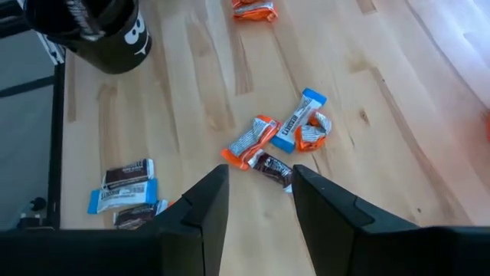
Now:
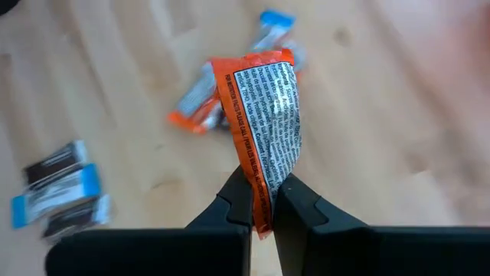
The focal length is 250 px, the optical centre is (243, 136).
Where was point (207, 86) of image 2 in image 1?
[254, 136]
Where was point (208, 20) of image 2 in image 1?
[263, 88]
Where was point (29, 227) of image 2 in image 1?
[99, 216]
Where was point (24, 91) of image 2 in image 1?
[120, 115]
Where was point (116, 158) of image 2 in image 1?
[175, 177]
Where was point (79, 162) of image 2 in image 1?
[147, 175]
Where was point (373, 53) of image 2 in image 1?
[386, 132]
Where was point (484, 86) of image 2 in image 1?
[477, 174]
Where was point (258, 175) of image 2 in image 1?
moved
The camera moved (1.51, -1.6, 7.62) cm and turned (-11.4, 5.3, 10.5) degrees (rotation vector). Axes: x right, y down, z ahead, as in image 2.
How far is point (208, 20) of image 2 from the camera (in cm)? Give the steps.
Match in image 1: (263, 88)
Lens distortion: small
With the camera's turn undone = (263, 88) rotated by (11.4, -5.3, -10.5) degrees = (226, 33)
Shift in x = 226 - 208 = 18 px
Pixels from centre = 226 - 243 = -17 px
Depth = (focal length * move right - pixels from centre * move ahead) / shift = (250 * 1.51 - (-17) * 7.62) / 18 = (377.5 - (-129.54)) / 18 = 507.04 / 18 = 28.2 cm
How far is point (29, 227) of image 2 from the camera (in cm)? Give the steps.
Match in image 1: (99, 216)
Lens distortion: small
With the camera's turn undone = (99, 216) rotated by (11.4, -5.3, -10.5) degrees = (88, 194)
Shift in x = 88 - 29 = 59 px
Pixels from centre = 88 - 243 = -155 px
Depth = (focal length * move right - pixels from centre * move ahead) / shift = (250 * 1.51 - (-155) * 7.62) / 59 = (377.5 - (-1181.1)) / 59 = 1558.6 / 59 = 26.4 cm
